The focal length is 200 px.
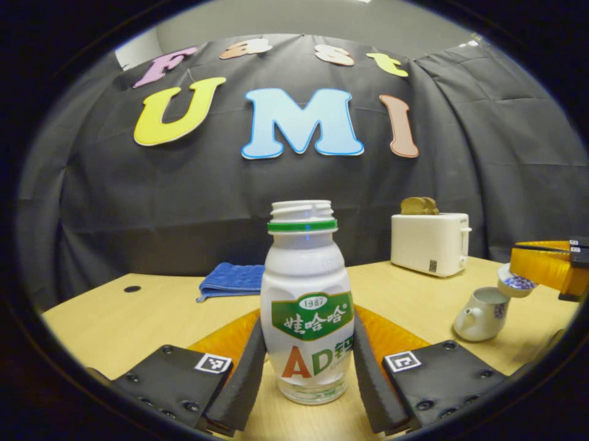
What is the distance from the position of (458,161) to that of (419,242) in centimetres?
57.6

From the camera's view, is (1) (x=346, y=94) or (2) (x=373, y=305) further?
(1) (x=346, y=94)

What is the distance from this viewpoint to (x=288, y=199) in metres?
0.538

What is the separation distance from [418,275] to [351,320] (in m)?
0.444

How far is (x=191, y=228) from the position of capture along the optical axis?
523 millimetres

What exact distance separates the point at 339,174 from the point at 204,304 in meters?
0.535

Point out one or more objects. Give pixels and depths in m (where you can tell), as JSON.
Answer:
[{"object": "teapot", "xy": [481, 314]}, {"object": "water bottle", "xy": [304, 306]}, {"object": "white toaster", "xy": [430, 243], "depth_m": 0.388}, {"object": "lid", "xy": [516, 283]}, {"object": "folded blue towel", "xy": [230, 278], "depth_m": 0.476}]

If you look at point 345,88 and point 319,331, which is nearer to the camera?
point 319,331

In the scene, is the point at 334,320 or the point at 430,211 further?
the point at 430,211

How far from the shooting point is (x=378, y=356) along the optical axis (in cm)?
7.2

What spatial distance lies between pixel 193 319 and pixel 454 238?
1.976 ft

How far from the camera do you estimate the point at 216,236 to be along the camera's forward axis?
0.536 meters

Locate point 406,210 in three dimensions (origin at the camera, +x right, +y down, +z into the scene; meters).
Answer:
(0.315, -0.034, 0.490)

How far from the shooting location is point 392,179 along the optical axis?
0.582 metres

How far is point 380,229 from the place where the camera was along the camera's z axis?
58.6 centimetres

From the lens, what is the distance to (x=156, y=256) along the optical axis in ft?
1.735

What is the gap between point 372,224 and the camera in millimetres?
581

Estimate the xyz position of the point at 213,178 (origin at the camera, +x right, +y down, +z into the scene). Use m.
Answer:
(-0.234, -0.136, 0.517)
